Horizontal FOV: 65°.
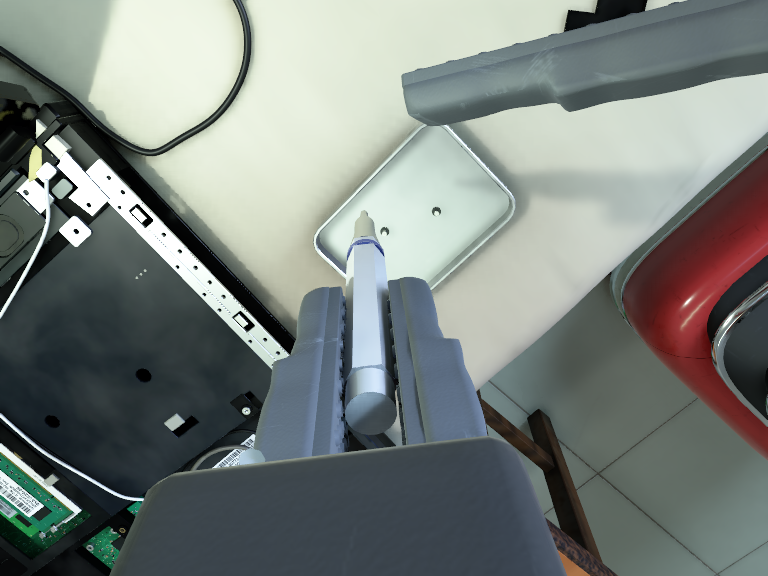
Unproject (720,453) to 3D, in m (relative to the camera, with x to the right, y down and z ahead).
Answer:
(0.693, 0.341, 1.235)

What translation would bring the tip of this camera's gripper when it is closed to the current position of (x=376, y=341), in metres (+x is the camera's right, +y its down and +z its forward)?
(0.003, 0.006, -0.033)

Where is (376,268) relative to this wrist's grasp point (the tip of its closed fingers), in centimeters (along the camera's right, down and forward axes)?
(0.2, -1.2, 0.7)

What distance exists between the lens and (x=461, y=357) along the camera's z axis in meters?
0.123

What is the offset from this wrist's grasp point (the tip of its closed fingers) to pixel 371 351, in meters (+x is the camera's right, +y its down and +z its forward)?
(0.002, 0.008, -0.037)

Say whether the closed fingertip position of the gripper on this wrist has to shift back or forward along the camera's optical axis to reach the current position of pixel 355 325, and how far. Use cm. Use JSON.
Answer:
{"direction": "back", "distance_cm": 2.5}

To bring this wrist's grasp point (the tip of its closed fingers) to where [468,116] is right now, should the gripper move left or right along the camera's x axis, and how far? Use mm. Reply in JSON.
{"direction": "right", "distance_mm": 26}

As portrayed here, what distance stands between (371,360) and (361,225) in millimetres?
97

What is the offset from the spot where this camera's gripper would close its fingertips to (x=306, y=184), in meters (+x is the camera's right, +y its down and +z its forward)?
(-0.035, -0.059, 0.136)

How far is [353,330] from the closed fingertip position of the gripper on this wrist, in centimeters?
2.8

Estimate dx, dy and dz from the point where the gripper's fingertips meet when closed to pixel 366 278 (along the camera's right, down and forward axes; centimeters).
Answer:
(0.0, -0.9, 0.0)

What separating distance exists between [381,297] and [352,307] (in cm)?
1.0

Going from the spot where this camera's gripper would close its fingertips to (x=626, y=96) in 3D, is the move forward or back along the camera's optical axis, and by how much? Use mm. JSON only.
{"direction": "back", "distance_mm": 27}

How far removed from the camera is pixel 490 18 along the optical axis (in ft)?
0.892

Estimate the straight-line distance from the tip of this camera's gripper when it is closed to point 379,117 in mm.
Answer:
151

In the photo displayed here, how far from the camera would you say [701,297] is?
0.866 metres

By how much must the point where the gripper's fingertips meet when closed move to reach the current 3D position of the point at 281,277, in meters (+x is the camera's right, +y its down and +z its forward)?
(-0.051, -0.012, 0.155)

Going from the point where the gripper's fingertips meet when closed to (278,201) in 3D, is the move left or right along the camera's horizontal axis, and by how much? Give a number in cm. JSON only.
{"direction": "left", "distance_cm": 5.0}

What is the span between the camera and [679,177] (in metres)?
0.294
